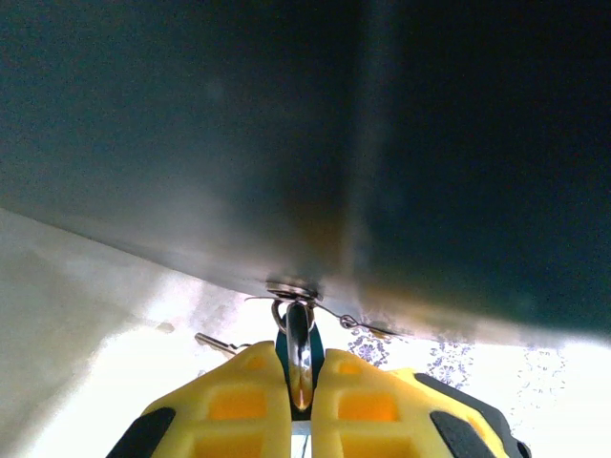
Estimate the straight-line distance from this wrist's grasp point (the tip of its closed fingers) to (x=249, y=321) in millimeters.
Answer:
115

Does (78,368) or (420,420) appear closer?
(420,420)

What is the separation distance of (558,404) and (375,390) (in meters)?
0.680

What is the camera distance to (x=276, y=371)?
79 mm

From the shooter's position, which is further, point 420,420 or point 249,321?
point 249,321

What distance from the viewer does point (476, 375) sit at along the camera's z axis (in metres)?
0.602

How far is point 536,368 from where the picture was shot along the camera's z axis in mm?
586

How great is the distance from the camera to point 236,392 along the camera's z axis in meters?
0.072

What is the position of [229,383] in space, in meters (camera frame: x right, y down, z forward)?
(-0.014, 0.029, 0.073)

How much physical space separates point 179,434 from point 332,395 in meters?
0.027

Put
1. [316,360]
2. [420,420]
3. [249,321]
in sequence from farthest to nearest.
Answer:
1. [249,321]
2. [316,360]
3. [420,420]

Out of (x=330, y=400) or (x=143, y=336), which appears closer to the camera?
(x=330, y=400)

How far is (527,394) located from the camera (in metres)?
0.585

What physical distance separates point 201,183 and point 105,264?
51 mm

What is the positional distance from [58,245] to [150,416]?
0.127 ft

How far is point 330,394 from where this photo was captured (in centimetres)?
6.9

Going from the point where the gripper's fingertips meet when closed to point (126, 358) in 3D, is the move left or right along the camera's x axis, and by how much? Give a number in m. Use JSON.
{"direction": "left", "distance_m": 0.049}

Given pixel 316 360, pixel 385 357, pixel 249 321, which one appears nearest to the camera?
pixel 316 360

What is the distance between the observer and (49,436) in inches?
3.22

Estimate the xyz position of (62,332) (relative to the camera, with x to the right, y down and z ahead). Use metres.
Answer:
(-0.051, 0.022, 0.080)

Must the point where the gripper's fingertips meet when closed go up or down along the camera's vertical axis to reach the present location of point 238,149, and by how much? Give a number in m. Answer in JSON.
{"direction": "up", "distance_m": 0.044}

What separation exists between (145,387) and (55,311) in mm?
51

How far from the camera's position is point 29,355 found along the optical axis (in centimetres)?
7.3

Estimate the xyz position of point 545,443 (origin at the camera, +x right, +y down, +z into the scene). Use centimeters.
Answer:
(38.2, 32.7, 57.6)

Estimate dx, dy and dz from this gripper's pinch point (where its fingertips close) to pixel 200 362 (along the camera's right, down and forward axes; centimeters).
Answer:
(-4.1, 1.9, 5.9)

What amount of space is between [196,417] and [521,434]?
69.9cm

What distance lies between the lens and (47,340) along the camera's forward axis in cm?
7.6
